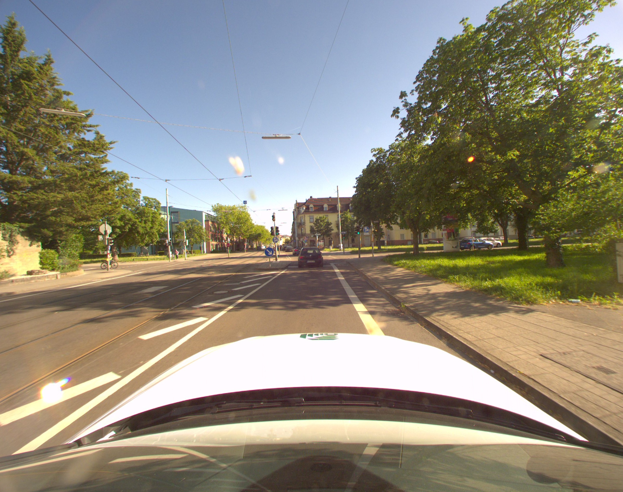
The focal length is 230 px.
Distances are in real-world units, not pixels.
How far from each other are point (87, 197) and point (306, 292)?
1871 centimetres

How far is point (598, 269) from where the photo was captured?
7.80 metres

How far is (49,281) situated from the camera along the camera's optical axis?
44.9 ft

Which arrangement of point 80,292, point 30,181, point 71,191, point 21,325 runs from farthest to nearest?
point 71,191, point 30,181, point 80,292, point 21,325

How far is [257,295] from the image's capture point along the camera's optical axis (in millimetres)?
7003

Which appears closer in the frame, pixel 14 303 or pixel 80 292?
pixel 14 303

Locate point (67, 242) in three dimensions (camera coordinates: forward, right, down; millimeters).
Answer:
(17982, -19181, -170)

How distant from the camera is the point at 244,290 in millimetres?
7960

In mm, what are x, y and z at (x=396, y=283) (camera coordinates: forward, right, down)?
(8124, 2830, 1334)

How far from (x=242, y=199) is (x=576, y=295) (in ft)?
68.6

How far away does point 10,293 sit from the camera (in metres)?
10.1

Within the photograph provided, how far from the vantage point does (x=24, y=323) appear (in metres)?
5.15

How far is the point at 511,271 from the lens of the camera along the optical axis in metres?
8.41

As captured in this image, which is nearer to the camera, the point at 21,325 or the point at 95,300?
the point at 21,325

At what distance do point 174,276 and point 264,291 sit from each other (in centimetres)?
834

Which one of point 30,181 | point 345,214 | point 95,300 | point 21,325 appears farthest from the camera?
point 345,214

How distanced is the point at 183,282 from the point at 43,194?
15758mm

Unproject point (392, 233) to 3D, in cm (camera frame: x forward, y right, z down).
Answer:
(7828, 2564, -363)

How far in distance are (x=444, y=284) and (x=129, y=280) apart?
14.9 m

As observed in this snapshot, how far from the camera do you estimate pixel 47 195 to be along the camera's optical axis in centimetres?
1533

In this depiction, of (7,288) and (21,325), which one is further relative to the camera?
(7,288)

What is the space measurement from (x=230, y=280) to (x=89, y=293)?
497 centimetres

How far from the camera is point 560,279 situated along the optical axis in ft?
21.8
